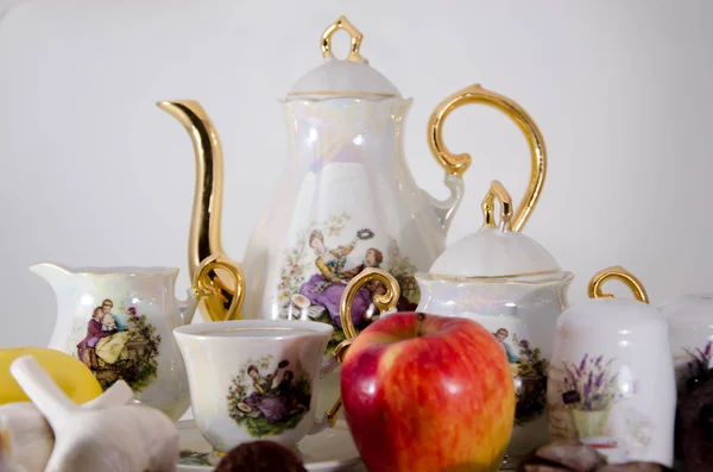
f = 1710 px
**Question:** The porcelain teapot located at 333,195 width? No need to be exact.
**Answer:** Around 174 millimeters

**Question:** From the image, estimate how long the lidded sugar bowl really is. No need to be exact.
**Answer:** Around 124 millimeters

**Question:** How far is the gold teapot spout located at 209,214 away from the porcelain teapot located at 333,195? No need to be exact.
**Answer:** Around 89 millimeters

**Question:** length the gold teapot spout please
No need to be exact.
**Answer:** Around 124 millimeters

